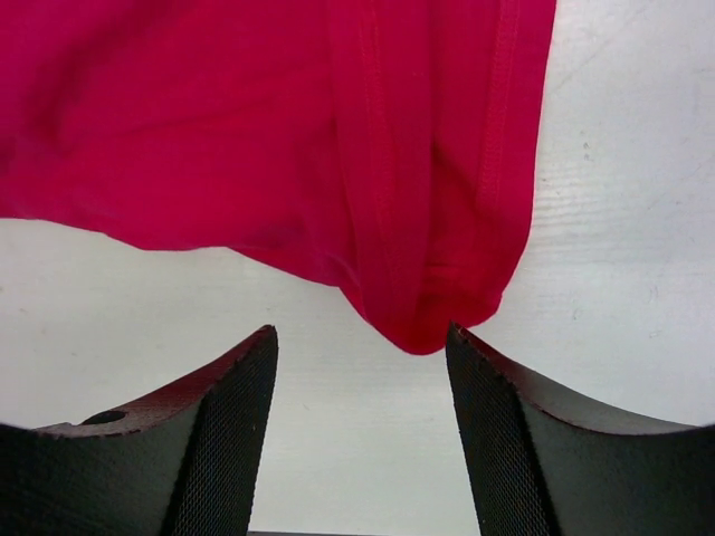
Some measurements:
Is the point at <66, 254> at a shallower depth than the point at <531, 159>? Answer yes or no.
no
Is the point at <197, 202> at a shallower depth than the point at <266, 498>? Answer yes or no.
yes
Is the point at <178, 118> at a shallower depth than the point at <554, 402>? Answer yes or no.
no
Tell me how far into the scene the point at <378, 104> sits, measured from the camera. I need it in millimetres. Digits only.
174
